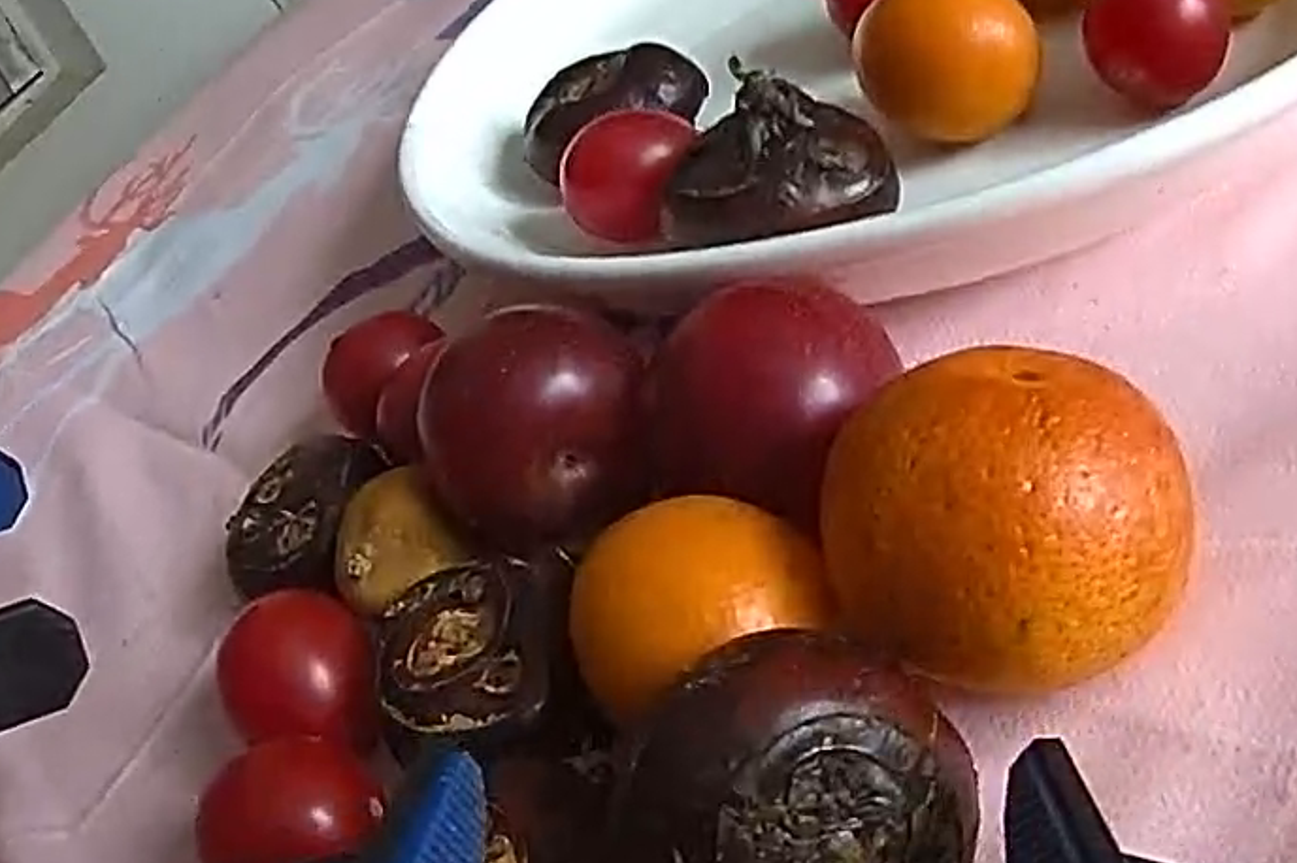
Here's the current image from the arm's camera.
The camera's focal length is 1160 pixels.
The nearer to the camera, of the glossy red tomato @ (1154, 17) and the orange fruit @ (1007, 492), is the orange fruit.
A gripper closing on the orange fruit @ (1007, 492) needs an opening of about 1.7 in.
